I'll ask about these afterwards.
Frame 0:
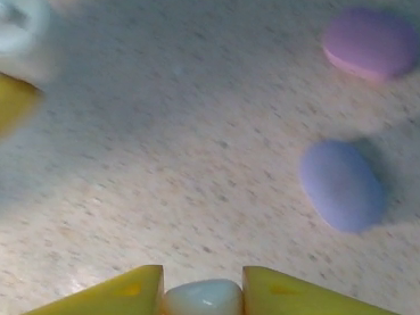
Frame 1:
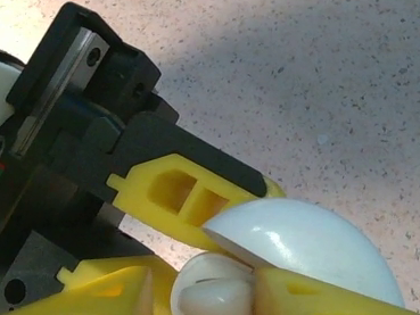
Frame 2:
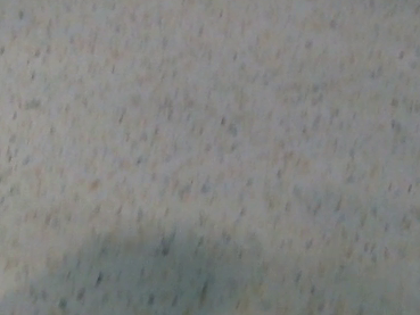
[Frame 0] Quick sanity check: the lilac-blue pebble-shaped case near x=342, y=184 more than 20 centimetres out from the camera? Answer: yes
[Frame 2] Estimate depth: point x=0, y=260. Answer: roughly 17.7 centimetres
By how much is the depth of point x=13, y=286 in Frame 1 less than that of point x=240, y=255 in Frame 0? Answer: 19.0 centimetres
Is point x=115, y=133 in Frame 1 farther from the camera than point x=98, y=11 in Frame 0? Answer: no
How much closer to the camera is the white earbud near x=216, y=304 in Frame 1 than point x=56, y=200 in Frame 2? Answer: 10.2 centimetres
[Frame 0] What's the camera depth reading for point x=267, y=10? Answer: roughly 33.3 centimetres
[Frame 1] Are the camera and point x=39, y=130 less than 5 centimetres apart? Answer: no
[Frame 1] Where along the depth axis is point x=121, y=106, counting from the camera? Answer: roughly 14.4 centimetres
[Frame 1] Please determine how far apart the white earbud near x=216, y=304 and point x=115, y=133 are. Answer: roughly 4.8 centimetres
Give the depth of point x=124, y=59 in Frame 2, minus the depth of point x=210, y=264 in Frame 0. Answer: -6.7 centimetres
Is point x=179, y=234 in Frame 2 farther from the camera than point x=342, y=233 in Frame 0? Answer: no
